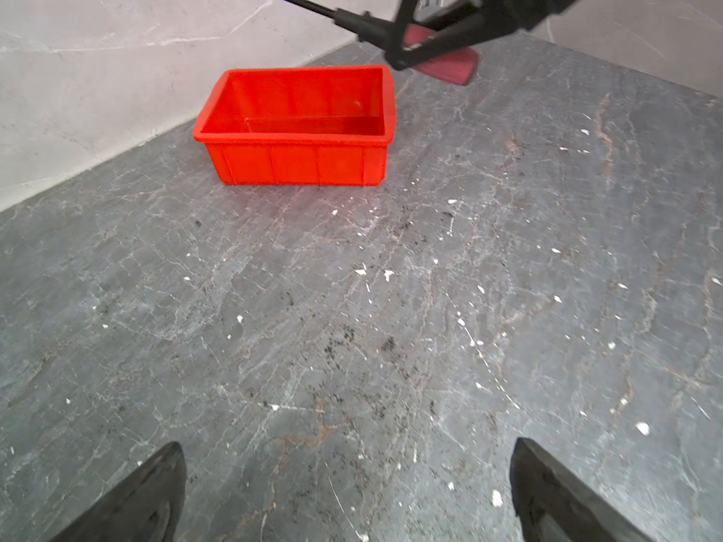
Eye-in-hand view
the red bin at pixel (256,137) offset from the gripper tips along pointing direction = 11 inches
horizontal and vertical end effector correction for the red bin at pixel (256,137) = Left: 3 inches, up: 3 inches
